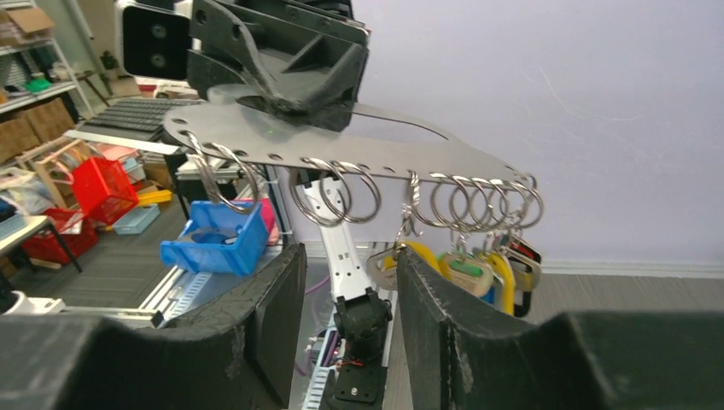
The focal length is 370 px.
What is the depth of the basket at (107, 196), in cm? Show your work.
Real span ≈ 47.8 cm
Edges: (88, 159), (117, 219)
Apparent span = sqrt((117 - 88)^2 + (219 - 159)^2) = 67 px
Depth = focal length * real span / apparent span = 370 * 47.8 / 67 = 264.0 cm
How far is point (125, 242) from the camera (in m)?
2.599
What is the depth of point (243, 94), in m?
0.150
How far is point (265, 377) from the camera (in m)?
0.081
